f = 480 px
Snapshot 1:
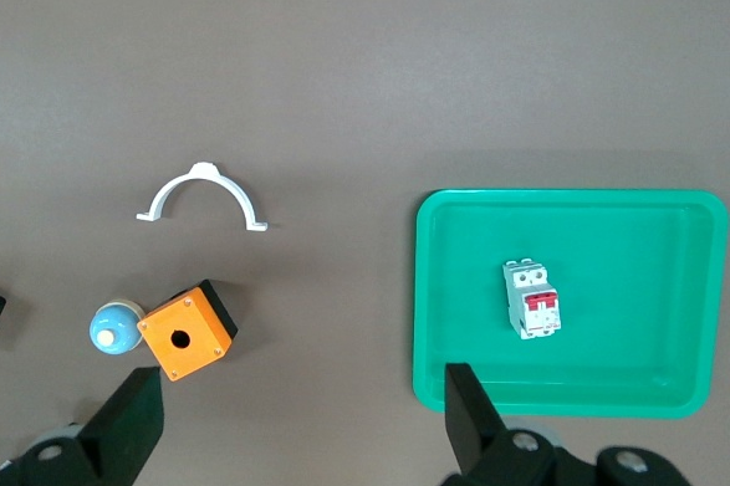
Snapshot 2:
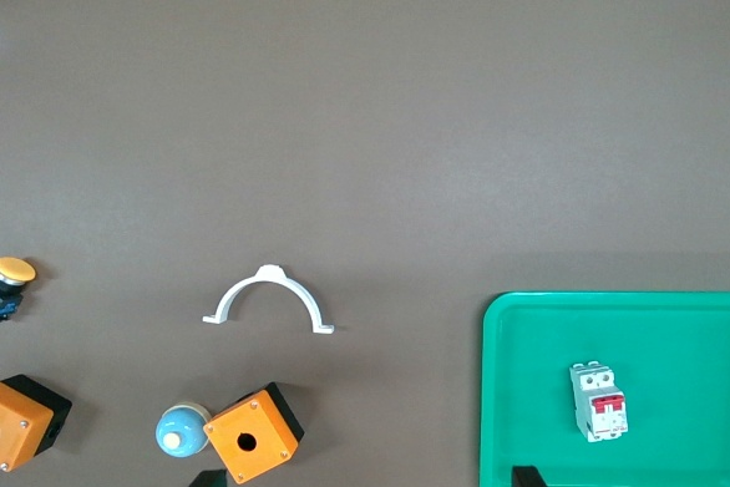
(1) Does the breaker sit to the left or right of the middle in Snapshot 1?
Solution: Right
